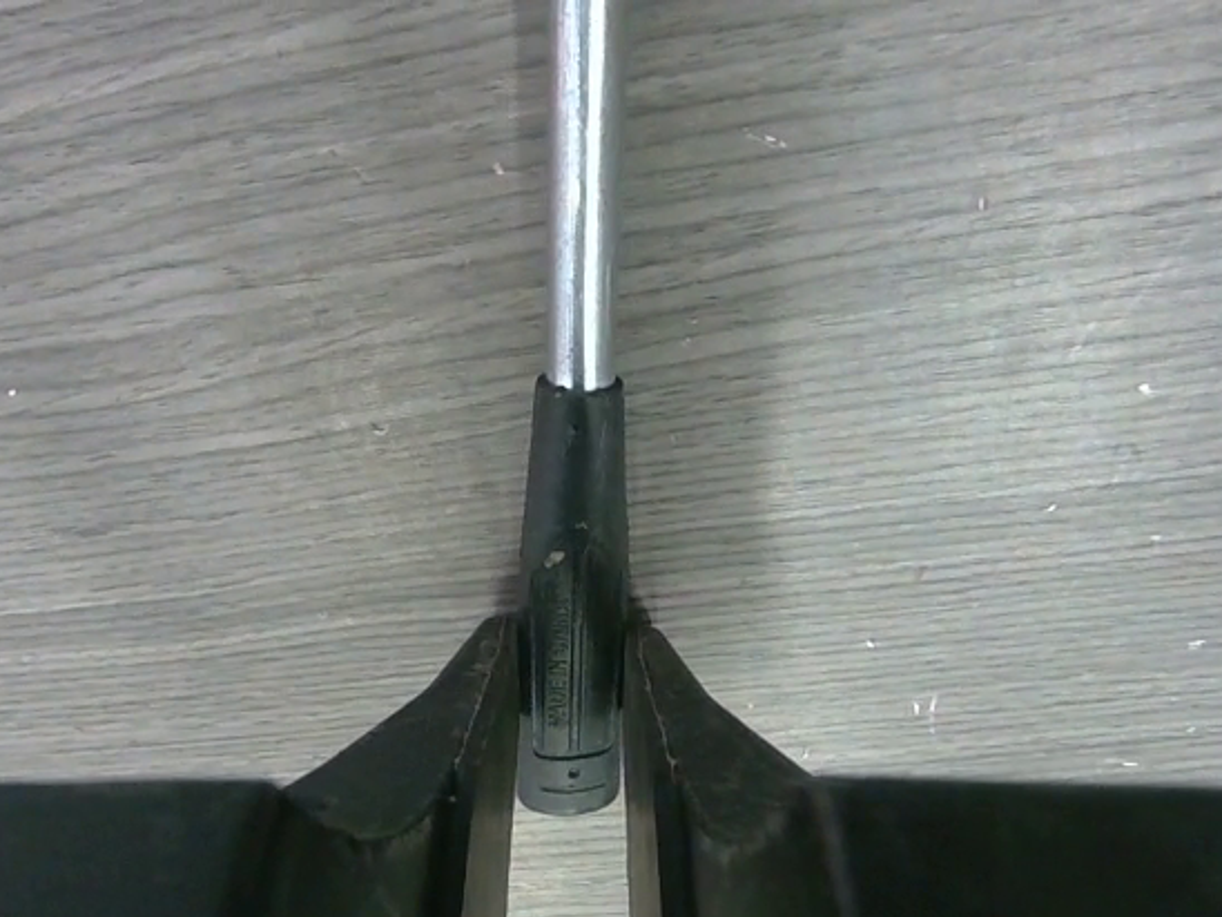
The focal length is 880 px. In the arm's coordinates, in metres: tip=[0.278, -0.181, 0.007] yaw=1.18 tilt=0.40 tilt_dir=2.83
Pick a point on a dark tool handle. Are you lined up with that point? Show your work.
Dark tool handle: pixel (576, 514)
Going straight down, the gripper lands at: (566, 638)
Offset right in the image ≈ 0.002 m
Offset up in the image ≈ 0.029 m
Image right, in the arm's axes = (cos(yaw), sin(yaw)) = (cos(1.18), sin(1.18)) = (0.381, 0.925)
Image up, in the arm's axes = (-sin(yaw), cos(yaw)) = (-0.925, 0.381)
Move = offset right * image right + offset up * image up = 0.002 * (0.381, 0.925) + 0.029 * (-0.925, 0.381) = (-0.026, 0.013) m
New position = tip + move = (0.278, -0.181) + (-0.026, 0.013) = (0.252, -0.168) m
Length of the move = sqrt((-0.026)^2 + 0.013^2) = 0.029 m
Lined up (within 0.02 m)? 0.029 >= 0.02, so no
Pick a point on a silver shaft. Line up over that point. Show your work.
Silver shaft: pixel (571, 123)
Going straight down, the gripper lands at: (566, 638)
Offset right in the image ≈ 0.000 m
Offset up in the image ≈ 0.080 m
Image right, in the arm's axes = (cos(yaw), sin(yaw)) = (cos(1.18), sin(1.18)) = (0.381, 0.925)
Image up, in the arm's axes = (-sin(yaw), cos(yaw)) = (-0.925, 0.381)
Move = offset right * image right + offset up * image up = 0.000 * (0.381, 0.925) + 0.080 * (-0.925, 0.381) = (-0.074, 0.030) m
New position = tip + move = (0.278, -0.181) + (-0.074, 0.030) = (0.204, -0.151) m
Length of the move = sqrt((-0.074)^2 + 0.030^2) = 0.080 m
Lined up already (within 0.02 m)? 0.080 >= 0.02, so no
